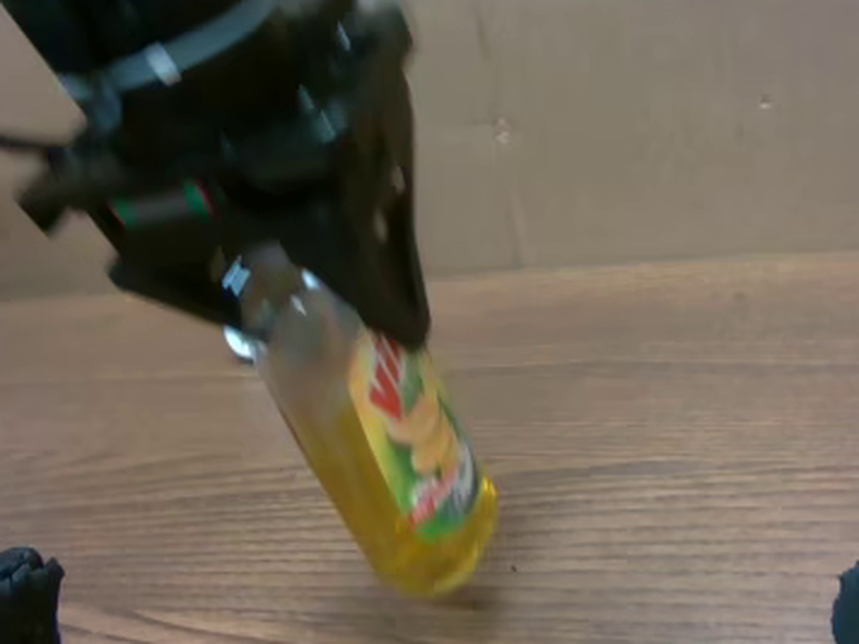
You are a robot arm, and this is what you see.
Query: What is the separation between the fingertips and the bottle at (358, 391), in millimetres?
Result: 152
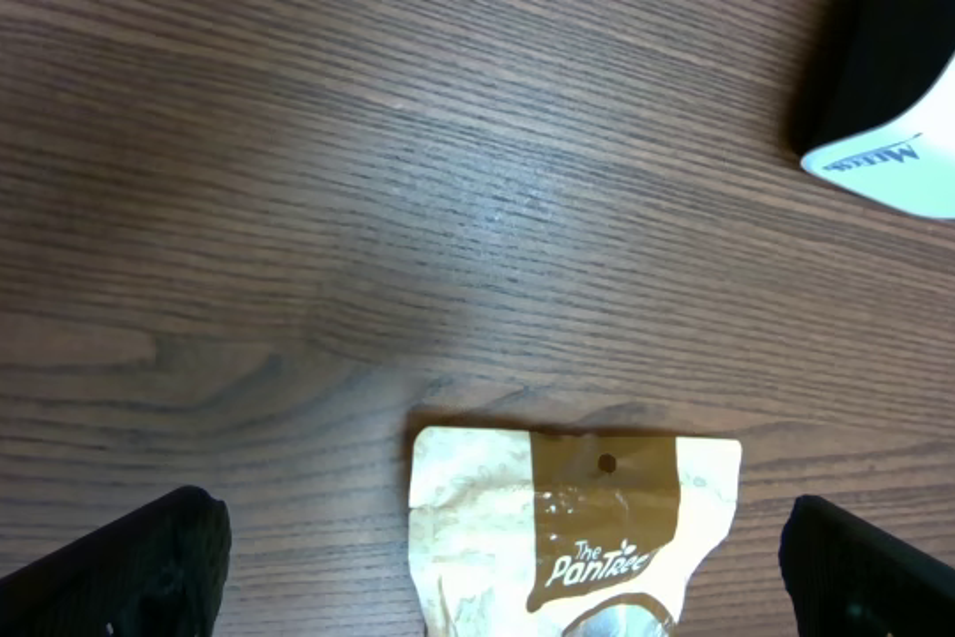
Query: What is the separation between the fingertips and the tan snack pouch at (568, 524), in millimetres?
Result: 121
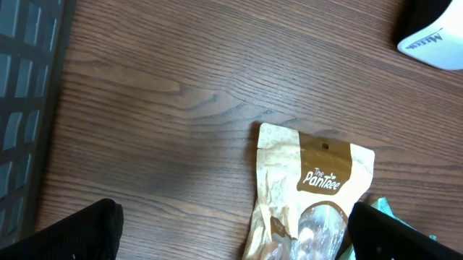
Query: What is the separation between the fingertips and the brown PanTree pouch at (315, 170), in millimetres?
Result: 164
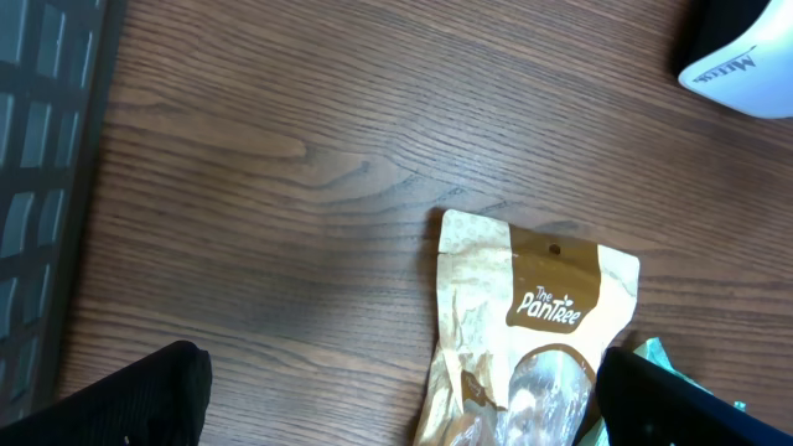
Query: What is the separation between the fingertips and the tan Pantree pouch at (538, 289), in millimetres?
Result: 162
